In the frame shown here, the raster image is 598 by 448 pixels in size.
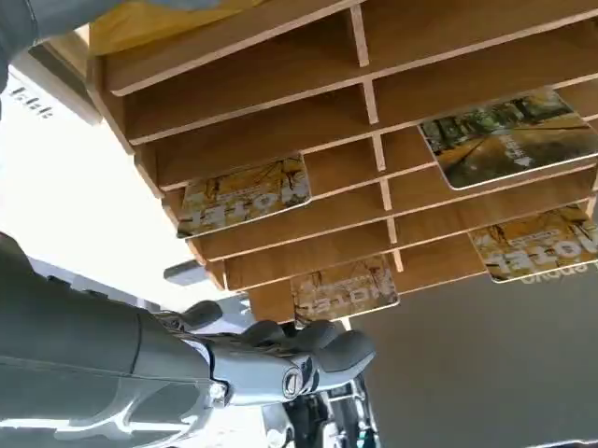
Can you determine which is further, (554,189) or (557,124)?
(554,189)

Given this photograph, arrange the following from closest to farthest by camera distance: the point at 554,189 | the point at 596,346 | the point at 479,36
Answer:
the point at 479,36 → the point at 554,189 → the point at 596,346

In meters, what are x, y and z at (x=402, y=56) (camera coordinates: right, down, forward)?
(0.040, -0.066, 0.163)

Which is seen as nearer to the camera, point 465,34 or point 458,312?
point 465,34

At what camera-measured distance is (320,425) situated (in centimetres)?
197.4

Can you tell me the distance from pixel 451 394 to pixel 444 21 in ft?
0.875

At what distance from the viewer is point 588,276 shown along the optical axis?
35.2 centimetres

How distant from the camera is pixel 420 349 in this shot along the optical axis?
0.341m

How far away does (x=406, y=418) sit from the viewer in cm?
31.2

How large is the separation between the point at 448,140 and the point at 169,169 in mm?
125

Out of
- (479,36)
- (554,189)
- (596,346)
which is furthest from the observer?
(596,346)

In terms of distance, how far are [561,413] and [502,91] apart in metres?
0.246

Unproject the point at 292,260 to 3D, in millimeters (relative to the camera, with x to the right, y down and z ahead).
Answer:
(-4, 22, 245)

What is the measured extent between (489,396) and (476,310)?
0.229ft

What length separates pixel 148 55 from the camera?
156 millimetres

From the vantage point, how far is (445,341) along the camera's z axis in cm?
34.2

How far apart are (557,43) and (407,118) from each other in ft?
0.240

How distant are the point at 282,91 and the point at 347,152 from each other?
0.185ft

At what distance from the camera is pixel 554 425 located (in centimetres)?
29.4

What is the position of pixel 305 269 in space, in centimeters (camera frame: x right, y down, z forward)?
(0.3, 2.7, 24.0)

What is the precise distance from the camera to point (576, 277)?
0.354 m

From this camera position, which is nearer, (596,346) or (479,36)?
(479,36)

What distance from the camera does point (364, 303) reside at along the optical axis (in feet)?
0.696
